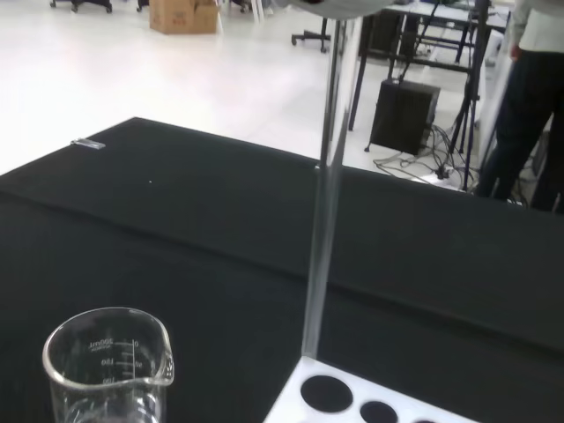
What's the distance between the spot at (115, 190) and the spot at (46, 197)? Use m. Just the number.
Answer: 0.080
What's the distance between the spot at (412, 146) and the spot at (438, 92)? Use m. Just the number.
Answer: 0.323
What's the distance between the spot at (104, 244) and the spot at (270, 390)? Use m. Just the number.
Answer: 0.258
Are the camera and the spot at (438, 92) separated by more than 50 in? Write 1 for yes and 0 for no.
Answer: 1
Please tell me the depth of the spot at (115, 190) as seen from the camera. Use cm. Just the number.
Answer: 68.2
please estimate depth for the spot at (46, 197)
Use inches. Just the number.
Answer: 25.4
